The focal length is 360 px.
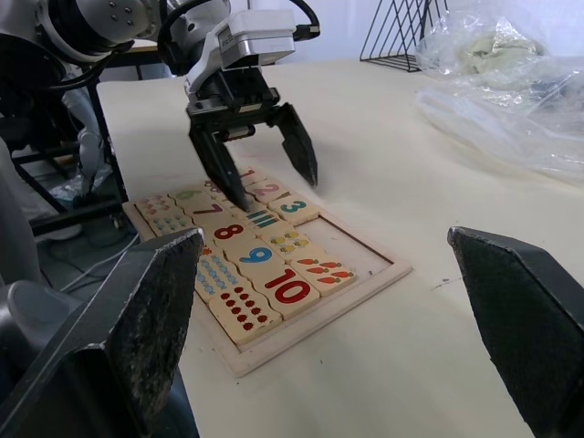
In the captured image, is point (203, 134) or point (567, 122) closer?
point (203, 134)

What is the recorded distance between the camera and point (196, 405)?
15.3cm

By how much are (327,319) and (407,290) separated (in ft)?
0.178

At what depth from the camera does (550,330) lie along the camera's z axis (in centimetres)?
6.3

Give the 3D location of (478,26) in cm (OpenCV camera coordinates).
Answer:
(31.4, -32.1, 58.5)

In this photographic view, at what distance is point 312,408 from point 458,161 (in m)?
0.299

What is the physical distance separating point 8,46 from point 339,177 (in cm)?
30.2

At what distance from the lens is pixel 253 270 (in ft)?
0.721

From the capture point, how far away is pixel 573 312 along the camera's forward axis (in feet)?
0.194

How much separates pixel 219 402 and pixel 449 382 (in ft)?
0.339

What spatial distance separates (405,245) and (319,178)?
0.385ft

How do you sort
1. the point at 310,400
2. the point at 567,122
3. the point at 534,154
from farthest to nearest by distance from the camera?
the point at 567,122 > the point at 534,154 > the point at 310,400

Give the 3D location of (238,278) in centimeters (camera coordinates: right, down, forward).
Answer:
(-3.2, 3.6, 21.3)

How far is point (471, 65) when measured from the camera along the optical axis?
0.600 m

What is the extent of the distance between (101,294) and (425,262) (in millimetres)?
208

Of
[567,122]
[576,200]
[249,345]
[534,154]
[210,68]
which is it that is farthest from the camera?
[567,122]

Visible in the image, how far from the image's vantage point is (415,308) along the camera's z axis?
0.198 m

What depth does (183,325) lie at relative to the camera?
0.086 meters

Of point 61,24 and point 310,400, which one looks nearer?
point 310,400

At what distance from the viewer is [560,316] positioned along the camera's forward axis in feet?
0.199

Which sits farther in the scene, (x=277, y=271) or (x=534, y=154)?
(x=534, y=154)

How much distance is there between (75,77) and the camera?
1.165 feet

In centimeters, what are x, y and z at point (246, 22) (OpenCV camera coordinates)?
(-2.7, -11.8, 21.2)
